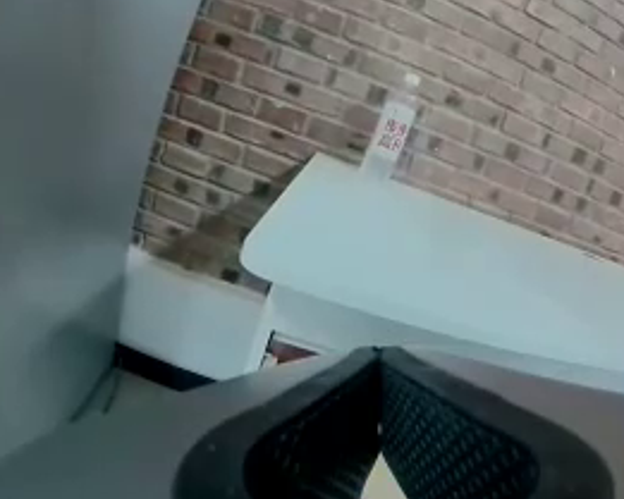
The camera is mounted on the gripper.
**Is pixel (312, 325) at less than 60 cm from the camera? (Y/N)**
Y

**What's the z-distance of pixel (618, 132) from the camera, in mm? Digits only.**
701

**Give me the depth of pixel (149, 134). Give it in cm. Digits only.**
69.4

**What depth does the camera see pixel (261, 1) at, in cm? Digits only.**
65.9

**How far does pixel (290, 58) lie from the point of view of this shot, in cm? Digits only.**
70.3

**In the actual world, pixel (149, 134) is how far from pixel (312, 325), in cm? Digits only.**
58.5

